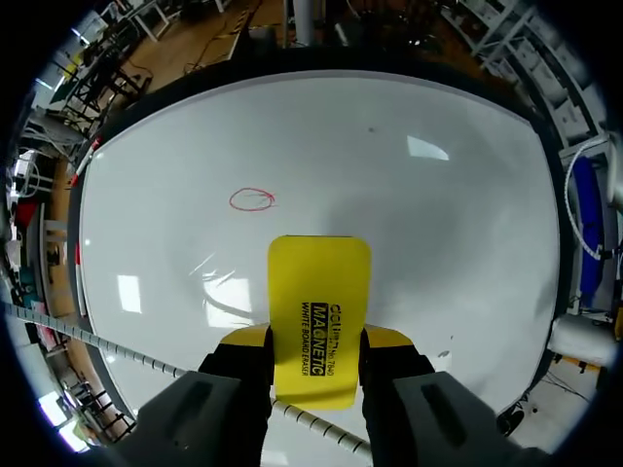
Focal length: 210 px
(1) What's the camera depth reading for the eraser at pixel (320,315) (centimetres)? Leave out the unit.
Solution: 8.9
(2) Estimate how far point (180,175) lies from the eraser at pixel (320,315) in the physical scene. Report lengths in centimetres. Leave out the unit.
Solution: 20.1
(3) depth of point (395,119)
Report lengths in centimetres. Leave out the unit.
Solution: 17.7
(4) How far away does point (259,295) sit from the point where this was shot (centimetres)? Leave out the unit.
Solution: 17.3
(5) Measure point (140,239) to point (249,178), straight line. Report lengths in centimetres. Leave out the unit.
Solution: 15.7
